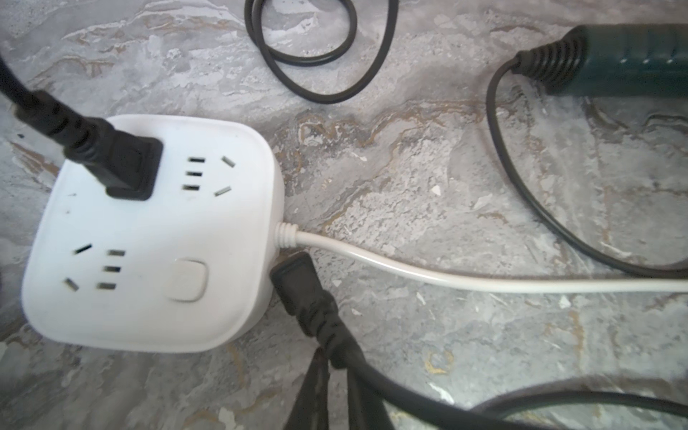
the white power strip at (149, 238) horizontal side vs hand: left
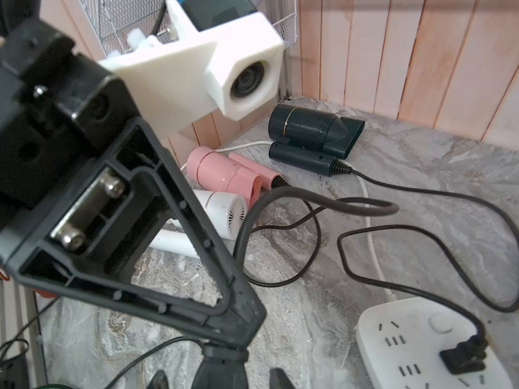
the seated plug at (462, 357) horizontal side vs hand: right
